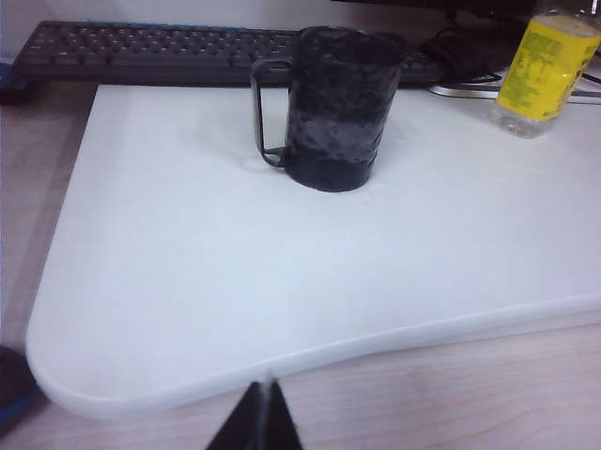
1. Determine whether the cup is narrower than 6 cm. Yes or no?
no
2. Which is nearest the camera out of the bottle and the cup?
the cup
